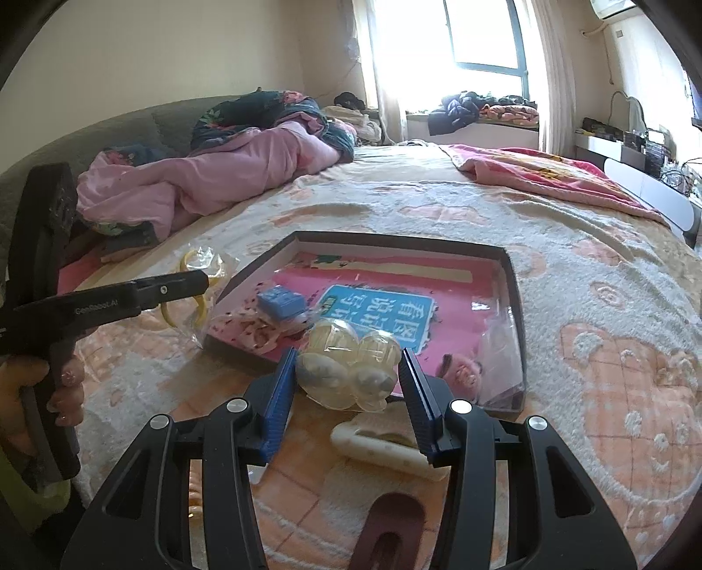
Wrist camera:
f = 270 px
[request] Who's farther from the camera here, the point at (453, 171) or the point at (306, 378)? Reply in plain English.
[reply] The point at (453, 171) lies farther out.
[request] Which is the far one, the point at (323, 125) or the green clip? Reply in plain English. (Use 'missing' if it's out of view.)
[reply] missing
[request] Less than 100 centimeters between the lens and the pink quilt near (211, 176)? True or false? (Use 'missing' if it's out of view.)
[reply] True
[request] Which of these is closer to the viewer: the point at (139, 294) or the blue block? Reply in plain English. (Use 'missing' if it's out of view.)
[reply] Pretty sure it's the point at (139, 294).
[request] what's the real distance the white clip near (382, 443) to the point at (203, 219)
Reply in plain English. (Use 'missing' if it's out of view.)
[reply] Somewhere around 78.5 centimeters.
